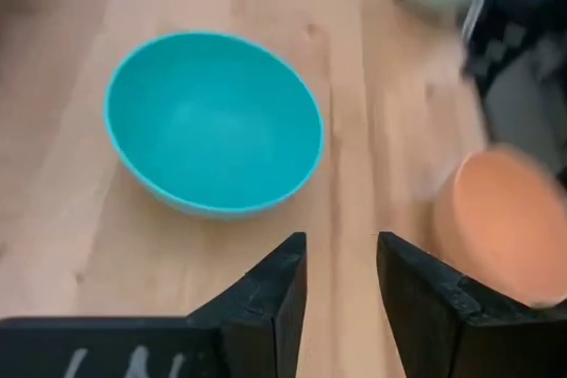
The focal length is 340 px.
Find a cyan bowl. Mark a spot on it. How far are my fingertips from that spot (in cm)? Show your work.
Where the fingertips would meet: at (346, 252), depth ≈ 11.0 cm
Cyan bowl: at (214, 124), depth ≈ 29.0 cm
Forward = object depth − fingertip depth = 29.0 − 11.0 = 18.0 cm
Right of the fingertips ≈ -9.5 cm
Down from the fingertips ≈ -7.7 cm
Total distance = √(forward² + right² + down²) = √(18.0² + (-9.5)² + (-7.7)²) = 21.8 cm
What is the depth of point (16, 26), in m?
0.284
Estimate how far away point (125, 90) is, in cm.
23.0
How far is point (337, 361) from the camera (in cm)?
26.2
